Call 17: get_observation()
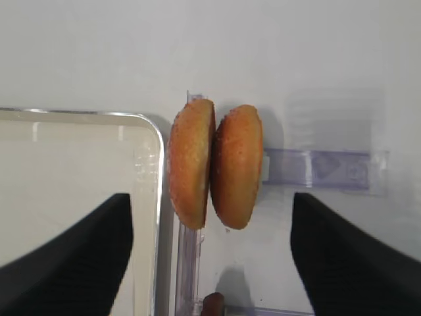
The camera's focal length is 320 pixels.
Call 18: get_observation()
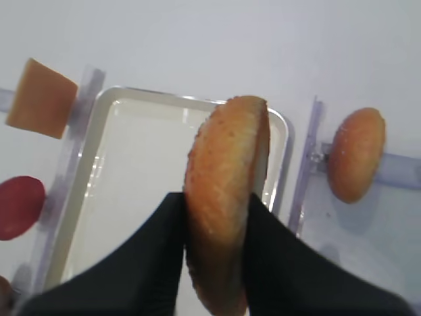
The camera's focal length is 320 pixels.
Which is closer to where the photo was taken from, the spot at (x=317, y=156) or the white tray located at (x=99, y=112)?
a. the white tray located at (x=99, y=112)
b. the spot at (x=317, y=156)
b.
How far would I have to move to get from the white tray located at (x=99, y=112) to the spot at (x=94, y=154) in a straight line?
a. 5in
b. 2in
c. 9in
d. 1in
b.
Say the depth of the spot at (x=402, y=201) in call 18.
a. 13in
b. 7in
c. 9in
a.
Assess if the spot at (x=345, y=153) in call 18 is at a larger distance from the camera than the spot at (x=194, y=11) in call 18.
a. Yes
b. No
b.
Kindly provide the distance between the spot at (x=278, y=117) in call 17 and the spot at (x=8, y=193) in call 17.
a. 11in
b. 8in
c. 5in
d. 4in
a.
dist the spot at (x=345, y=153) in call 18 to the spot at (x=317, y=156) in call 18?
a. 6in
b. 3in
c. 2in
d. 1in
b.
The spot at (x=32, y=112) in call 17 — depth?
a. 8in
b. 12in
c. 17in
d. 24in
b.
